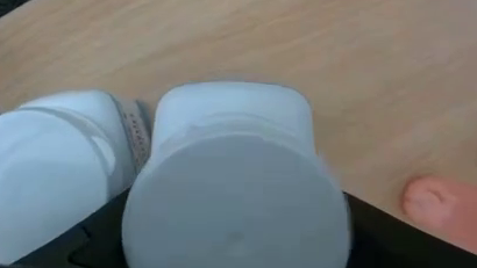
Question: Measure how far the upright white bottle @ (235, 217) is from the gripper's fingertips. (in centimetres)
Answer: roughly 4.4 centimetres

